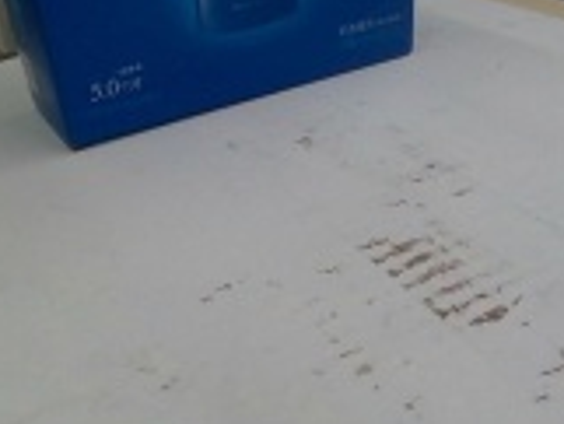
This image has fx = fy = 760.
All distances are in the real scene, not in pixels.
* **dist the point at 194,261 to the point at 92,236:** 6.0 centimetres
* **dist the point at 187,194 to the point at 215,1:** 13.2 centimetres
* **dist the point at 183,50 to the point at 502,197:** 20.8 centimetres
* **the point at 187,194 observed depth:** 39.1 centimetres
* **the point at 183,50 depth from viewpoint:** 45.9 centimetres
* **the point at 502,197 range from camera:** 36.0 centimetres
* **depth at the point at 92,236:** 36.1 centimetres
